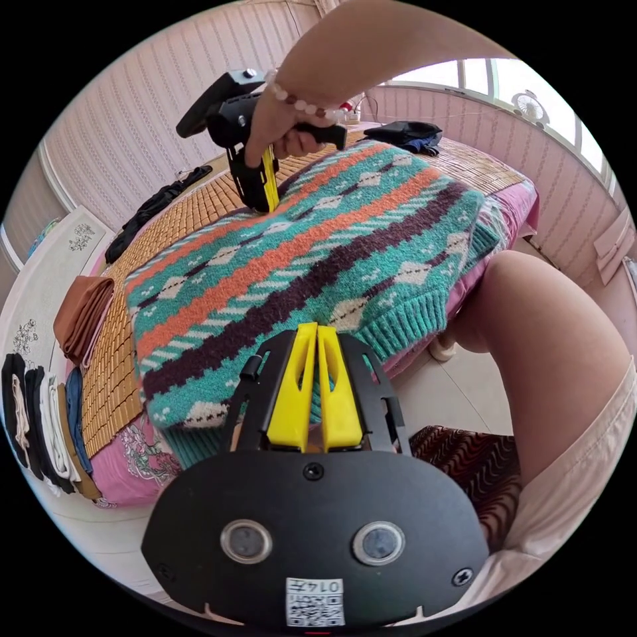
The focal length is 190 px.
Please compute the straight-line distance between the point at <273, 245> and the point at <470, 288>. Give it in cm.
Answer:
Around 33.2 cm
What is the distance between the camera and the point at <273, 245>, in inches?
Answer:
Around 8.5 in
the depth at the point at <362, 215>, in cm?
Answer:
Around 22.8 cm
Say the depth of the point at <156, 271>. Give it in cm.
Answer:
Around 20.7 cm
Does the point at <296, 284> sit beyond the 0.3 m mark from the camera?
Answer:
No
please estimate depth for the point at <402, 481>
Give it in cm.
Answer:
Around 4.2 cm
